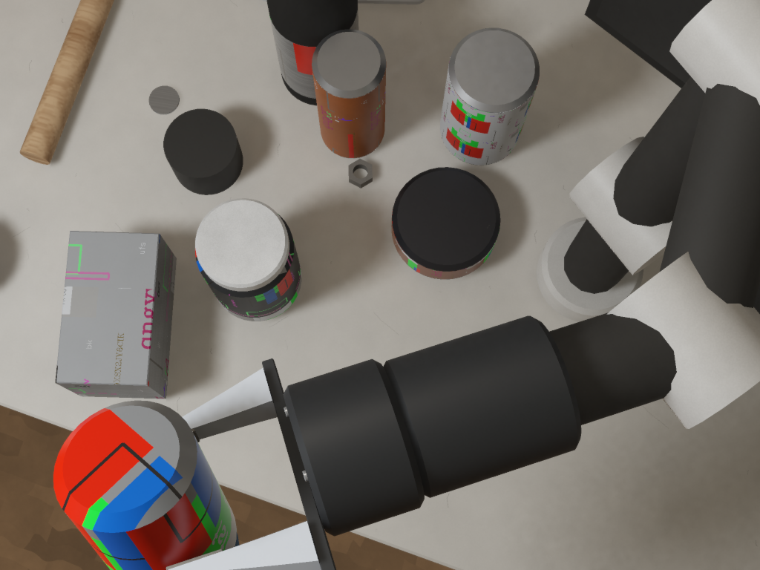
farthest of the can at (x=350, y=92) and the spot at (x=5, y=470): spot at (x=5, y=470)
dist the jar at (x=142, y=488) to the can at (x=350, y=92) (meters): 0.40
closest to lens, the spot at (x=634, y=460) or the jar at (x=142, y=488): jar at (x=142, y=488)
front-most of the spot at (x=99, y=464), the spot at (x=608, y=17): spot at (x=99, y=464)
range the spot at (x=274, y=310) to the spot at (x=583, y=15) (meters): 0.36
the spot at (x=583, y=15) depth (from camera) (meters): 0.95
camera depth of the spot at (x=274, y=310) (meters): 0.86
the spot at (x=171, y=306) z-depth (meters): 0.88
